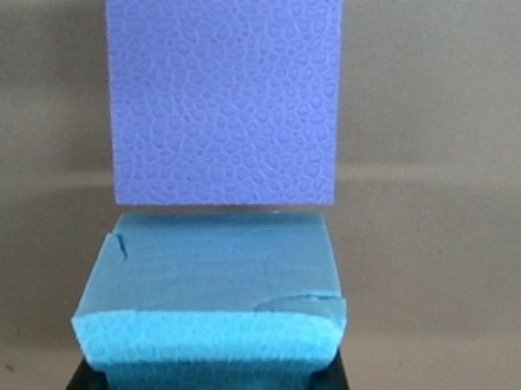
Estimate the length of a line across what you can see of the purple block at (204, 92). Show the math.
Physical size ≈ 5.8 cm
Edges: (111, 92), (337, 92)
Apparent size = 337 - 111 = 226 px
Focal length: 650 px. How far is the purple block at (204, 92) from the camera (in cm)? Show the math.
Depth = focal length · physical size / apparent size = 650 · 5.8 / 226 = 16.7 cm
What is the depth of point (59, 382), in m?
0.260
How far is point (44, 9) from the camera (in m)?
0.219
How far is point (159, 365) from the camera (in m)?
0.138
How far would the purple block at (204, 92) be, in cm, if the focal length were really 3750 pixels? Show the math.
Depth = focal length · physical size / apparent size = 3750 · 5.8 / 226 = 96.2 cm
